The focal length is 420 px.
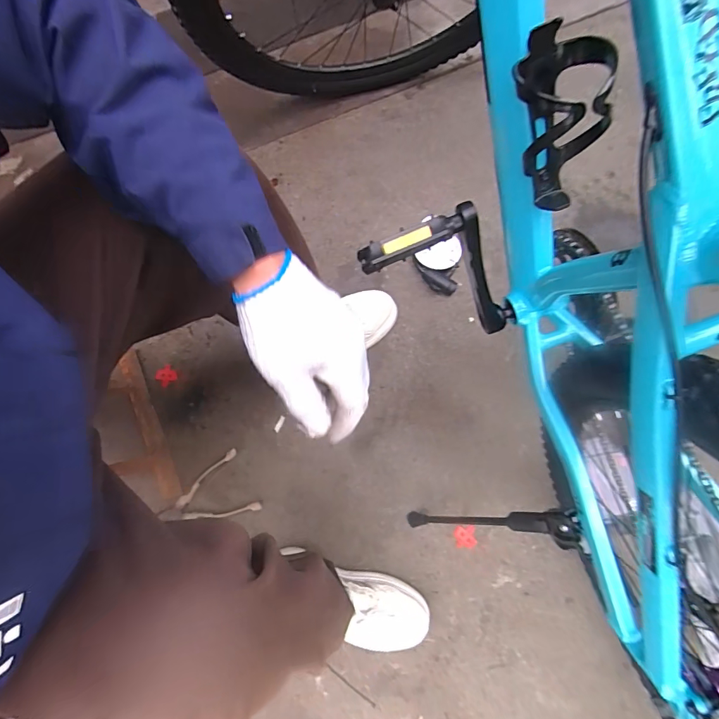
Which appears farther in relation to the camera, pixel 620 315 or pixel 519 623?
pixel 519 623

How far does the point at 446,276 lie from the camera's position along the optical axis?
86.0 cm

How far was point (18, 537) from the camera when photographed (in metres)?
0.22

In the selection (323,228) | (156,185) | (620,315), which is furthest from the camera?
(323,228)

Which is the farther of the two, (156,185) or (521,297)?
(521,297)

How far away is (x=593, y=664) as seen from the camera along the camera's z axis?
2.280 feet

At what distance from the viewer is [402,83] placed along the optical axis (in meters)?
0.99

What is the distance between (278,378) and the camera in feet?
1.04

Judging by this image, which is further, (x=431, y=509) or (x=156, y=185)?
(x=431, y=509)

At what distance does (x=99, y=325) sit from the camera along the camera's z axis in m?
0.40

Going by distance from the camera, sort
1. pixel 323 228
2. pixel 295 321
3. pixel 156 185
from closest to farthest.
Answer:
pixel 156 185, pixel 295 321, pixel 323 228

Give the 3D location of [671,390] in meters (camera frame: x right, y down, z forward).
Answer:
(0.203, 0.020, 0.274)

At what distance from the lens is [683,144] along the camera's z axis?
0.755 feet

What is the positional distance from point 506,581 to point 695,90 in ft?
2.42

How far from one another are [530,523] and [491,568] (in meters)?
0.22

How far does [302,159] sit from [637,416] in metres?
0.88

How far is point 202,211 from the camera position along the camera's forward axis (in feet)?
0.92

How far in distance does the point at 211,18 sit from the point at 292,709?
1.14m

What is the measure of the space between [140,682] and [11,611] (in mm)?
96

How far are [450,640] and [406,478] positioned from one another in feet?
0.89

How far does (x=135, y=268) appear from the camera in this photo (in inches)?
15.01

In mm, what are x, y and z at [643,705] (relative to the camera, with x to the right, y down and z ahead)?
(454, 554, 674)

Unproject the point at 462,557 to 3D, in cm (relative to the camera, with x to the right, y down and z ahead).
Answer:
(18.2, 34.9, 74.3)
